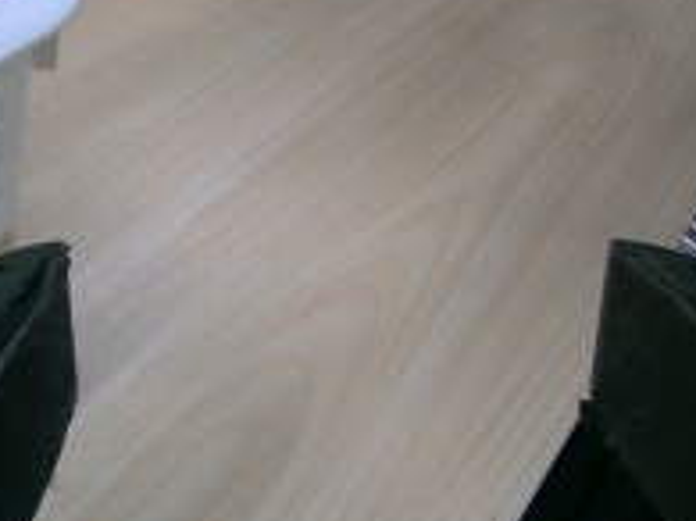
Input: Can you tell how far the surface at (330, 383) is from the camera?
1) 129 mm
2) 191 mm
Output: 2) 191 mm
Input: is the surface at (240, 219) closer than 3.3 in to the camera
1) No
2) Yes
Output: 1) No
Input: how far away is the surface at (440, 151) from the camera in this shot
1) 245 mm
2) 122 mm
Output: 1) 245 mm
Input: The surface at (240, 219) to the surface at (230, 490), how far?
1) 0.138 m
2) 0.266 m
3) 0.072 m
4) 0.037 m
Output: 3) 0.072 m
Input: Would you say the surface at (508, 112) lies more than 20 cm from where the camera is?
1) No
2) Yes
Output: 2) Yes
